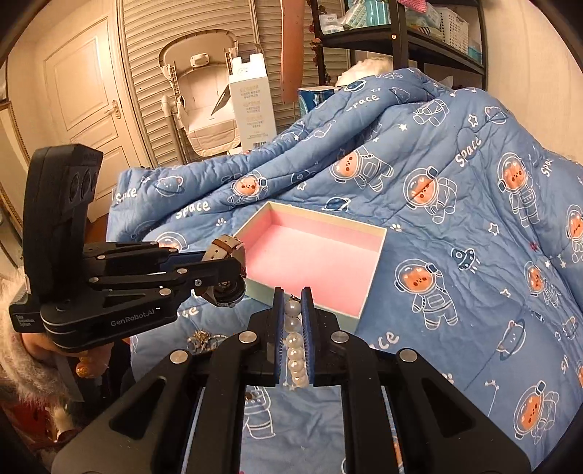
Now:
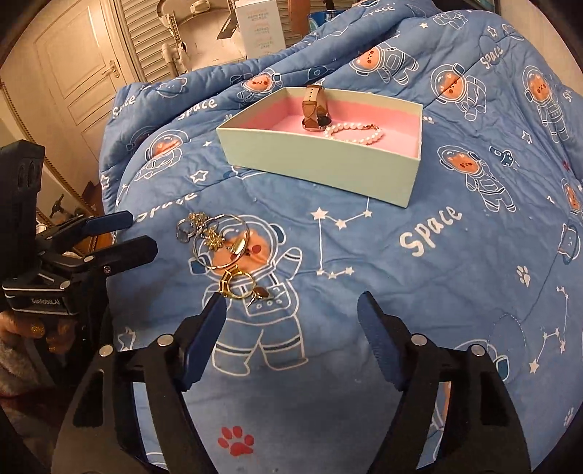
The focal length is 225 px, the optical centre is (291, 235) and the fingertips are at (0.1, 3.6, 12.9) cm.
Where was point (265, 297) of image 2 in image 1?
[251, 398]
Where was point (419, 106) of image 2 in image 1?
[383, 229]
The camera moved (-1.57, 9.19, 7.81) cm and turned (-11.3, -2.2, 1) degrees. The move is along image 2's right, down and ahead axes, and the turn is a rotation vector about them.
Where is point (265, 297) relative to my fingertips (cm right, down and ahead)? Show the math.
In image 1: (251, 398)
Lens distortion: too large to triangulate
Depth by eye ≈ 14.3 cm
Right of the camera ≈ -1.7 cm
Down from the camera ≈ 4.1 cm
Offset = (right, down, depth) − fingertips = (-1.7, 4.1, 14.3) − (0.1, 3.6, 12.9) = (-1.8, 0.5, 1.4) cm
Between the fingers? maybe
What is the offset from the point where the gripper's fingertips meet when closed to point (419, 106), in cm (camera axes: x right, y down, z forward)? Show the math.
In image 1: (383, 229)
Lens distortion: too large to triangulate
Depth by eye ≈ 20.9 cm
Right of the camera ≈ 15.8 cm
Down from the camera ≈ -15.9 cm
Offset = (right, down, depth) − fingertips = (15.8, -15.9, 20.9) − (0.1, 3.6, 12.9) = (15.7, -19.5, 8.0) cm
Between the fingers? no
